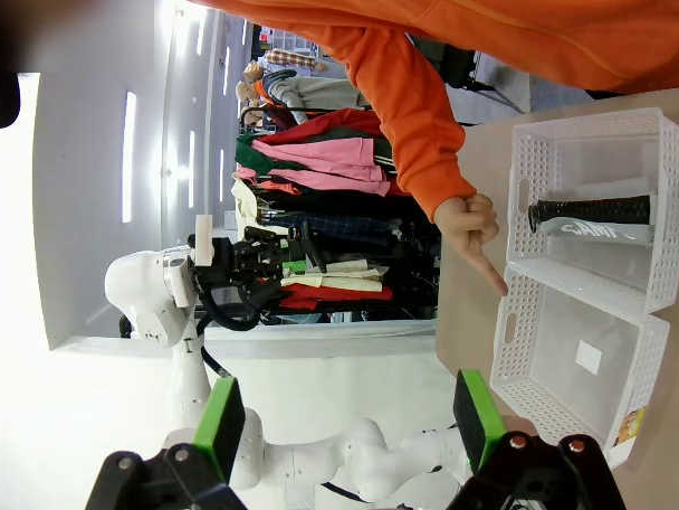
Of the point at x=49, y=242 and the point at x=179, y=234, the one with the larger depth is the point at x=179, y=234.
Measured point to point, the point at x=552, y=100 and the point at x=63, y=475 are 11 ft apart.
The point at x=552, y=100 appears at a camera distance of 5 ft.
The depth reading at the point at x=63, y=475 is 6 ft.
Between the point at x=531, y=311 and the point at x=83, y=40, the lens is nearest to the point at x=531, y=311.
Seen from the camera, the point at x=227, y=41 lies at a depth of 18 ft.
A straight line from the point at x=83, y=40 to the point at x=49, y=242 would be 4 ft long.
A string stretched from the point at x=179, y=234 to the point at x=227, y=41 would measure 10 ft.
